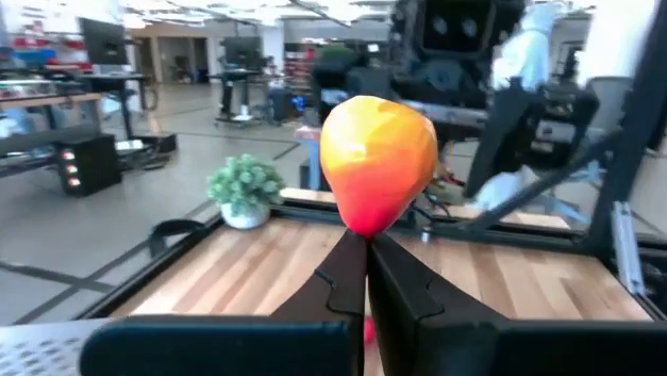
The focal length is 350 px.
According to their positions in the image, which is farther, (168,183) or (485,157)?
(168,183)

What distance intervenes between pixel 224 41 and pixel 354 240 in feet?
19.213

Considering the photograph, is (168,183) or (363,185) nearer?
(363,185)

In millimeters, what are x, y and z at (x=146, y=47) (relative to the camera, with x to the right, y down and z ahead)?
(-2818, -2114, 5149)

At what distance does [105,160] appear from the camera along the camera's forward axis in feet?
10.824

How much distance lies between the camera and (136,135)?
4110mm

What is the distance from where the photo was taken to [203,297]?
503 millimetres

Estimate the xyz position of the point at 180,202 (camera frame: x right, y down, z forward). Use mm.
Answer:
(-1373, 134, 3074)

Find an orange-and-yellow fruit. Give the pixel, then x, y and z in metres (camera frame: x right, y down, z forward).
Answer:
(378, 162), at (0.012, -0.007, 0.091)

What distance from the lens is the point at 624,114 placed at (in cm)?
54.4

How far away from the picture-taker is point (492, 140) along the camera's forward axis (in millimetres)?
201

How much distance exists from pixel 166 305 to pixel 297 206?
1.194 ft

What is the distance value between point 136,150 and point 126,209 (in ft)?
4.194

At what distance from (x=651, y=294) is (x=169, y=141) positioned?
4686mm

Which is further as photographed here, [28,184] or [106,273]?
[28,184]

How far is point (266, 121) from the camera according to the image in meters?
5.896

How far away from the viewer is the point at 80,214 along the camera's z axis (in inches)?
109.54

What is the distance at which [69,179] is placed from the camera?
10.204 feet
